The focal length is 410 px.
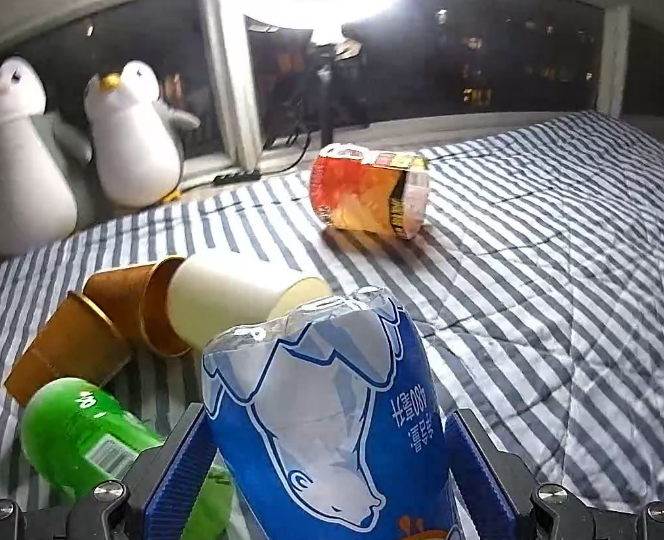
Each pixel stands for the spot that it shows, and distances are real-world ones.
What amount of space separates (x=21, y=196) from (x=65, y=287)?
0.566ft

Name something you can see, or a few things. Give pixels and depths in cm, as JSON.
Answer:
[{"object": "cream paper cup", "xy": [238, 301], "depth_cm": 22.3}, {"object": "green bottle", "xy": [100, 439], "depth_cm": 15.7}, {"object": "orange snack cup", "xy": [369, 196], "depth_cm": 34.9}]

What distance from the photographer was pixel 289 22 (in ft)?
1.490

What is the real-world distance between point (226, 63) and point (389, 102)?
30.1 cm

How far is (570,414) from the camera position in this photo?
209mm

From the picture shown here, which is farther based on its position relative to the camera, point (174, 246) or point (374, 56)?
point (374, 56)

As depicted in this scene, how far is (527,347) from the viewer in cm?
25.9

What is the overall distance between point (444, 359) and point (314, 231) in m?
0.204

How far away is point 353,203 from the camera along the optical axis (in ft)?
1.175

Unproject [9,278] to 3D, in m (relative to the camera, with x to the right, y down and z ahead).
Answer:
(-0.409, 0.001, 0.392)

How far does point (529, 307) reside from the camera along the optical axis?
291 mm

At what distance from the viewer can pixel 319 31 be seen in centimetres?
48.6

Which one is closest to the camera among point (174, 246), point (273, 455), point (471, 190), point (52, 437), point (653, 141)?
point (273, 455)

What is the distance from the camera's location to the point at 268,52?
0.555 m

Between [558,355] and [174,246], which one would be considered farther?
[174,246]

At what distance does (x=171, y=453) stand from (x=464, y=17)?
2.636ft

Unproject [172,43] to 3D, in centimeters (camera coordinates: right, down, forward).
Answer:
(-24.0, -35.1, 51.1)

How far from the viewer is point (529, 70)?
72.8cm
